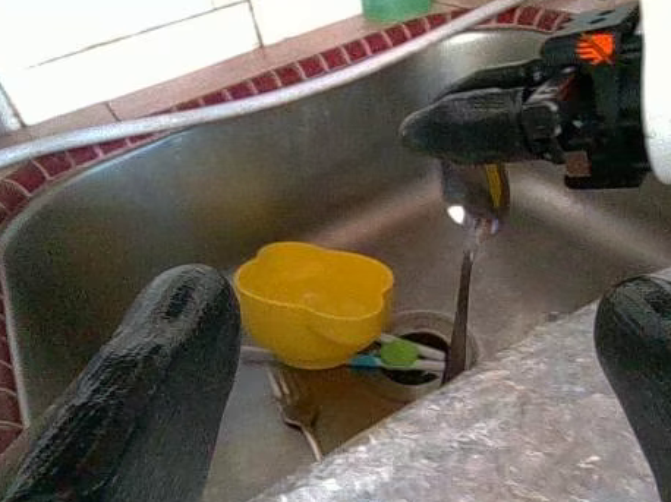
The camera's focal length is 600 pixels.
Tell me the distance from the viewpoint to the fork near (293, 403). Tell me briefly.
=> It's roughly 38.9 cm from the lens.
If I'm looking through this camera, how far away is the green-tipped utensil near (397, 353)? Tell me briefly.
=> Looks like 40.7 cm.
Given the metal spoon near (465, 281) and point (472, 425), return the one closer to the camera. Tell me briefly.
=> Point (472, 425), it seems.
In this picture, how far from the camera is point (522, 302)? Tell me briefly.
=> 42.3 cm, roughly.
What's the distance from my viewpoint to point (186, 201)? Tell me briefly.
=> 44.0 cm or so.
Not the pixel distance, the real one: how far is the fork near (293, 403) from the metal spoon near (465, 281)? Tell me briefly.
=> approx 15.5 cm
